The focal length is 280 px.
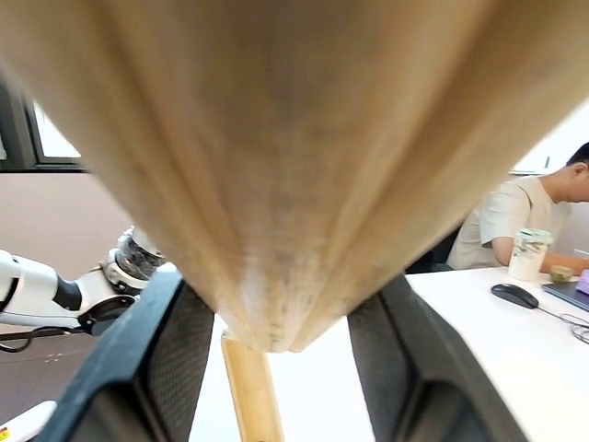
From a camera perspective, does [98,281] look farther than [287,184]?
Yes

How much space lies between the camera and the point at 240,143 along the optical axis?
0.125 feet

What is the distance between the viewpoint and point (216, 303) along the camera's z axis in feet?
0.249

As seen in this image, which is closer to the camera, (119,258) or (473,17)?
(473,17)

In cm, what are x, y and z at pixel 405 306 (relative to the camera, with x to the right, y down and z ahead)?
(2.6, 1.6, 6.4)

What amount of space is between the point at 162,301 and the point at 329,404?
16.94 inches

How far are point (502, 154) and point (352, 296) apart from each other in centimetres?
4.2

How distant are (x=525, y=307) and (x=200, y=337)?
2.760ft

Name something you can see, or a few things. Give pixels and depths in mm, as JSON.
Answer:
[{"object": "cup", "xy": [525, 253], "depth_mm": 774}, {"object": "mouse", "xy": [516, 294], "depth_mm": 675}]

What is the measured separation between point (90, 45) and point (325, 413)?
0.466m

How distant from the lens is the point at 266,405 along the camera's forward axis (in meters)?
0.133

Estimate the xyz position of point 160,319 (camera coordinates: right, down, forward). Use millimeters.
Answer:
(-28, 18, 62)

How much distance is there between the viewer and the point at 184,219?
5.0 centimetres

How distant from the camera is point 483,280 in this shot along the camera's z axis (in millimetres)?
790

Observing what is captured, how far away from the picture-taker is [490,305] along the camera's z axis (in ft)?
2.205

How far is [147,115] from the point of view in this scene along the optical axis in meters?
0.038

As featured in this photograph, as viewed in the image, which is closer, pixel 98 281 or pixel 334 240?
pixel 334 240

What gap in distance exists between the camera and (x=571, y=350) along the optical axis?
0.522 metres
